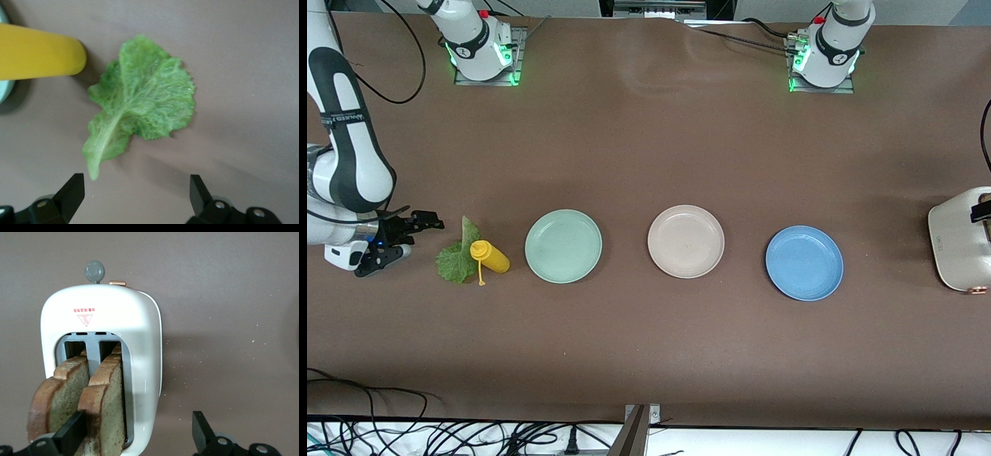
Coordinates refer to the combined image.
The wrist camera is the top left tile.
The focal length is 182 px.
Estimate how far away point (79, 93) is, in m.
0.25
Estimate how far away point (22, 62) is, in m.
0.15
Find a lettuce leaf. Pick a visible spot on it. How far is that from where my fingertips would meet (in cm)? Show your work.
Where the fingertips would meet: pixel (138, 178), depth ≈ 16.4 cm
Lettuce leaf: pixel (139, 102), depth ≈ 20.3 cm
Ahead = object depth − fingertip depth = 20.3 − 16.4 = 3.9 cm
Right of the fingertips ≈ -0.1 cm
Down from the fingertips ≈ -7.1 cm
Total distance = √(ahead² + right² + down²) = √(3.9² + (-0.1)² + (-7.1)²) = 8.1 cm
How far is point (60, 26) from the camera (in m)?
0.23
